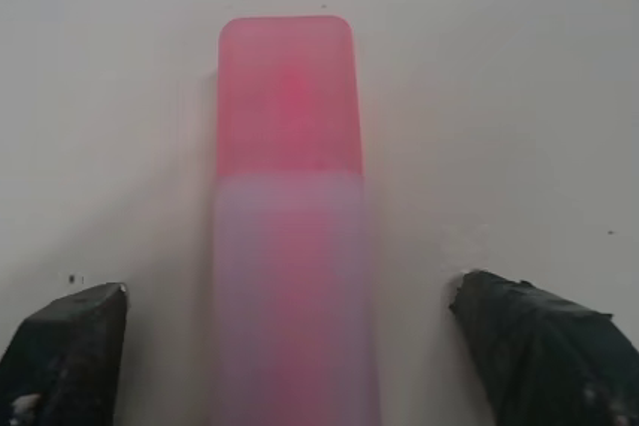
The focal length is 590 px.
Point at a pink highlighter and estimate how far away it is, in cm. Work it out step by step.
Location: (294, 325)
Endpoints: (214, 311), (371, 311)
Apparent size = 371 - 214 = 157 px
Physical size: about 2.4 cm
Distance from the camera = focal length * physical size / apparent size = 590 * 2.4 / 157 = 9.0 cm
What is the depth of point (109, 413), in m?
0.093
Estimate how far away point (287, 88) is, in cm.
10.4
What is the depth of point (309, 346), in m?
0.088
